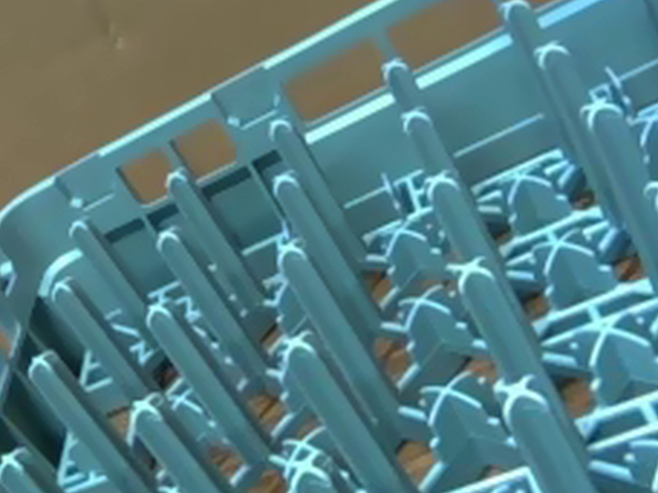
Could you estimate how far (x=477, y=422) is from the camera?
0.327m

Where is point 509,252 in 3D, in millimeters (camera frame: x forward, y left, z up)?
(415, -71, -2)

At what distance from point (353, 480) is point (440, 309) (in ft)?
0.246

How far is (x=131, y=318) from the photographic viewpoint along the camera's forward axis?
474 mm

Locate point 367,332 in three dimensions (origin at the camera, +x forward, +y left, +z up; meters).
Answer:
(0.406, -0.014, -0.036)

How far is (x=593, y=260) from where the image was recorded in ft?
1.220

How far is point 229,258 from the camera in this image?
45.7 centimetres

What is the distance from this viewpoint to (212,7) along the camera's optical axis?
57.5 cm

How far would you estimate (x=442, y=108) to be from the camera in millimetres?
440

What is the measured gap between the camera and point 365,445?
31.3cm

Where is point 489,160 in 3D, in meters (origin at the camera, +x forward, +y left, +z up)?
(0.450, -0.069, 0.039)

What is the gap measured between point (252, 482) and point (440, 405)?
0.291ft

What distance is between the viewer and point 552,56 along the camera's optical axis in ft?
1.161

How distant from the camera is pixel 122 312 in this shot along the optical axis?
47.8 cm

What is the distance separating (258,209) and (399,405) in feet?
0.481

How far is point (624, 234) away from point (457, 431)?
0.109m

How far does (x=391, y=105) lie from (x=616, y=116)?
0.425 feet
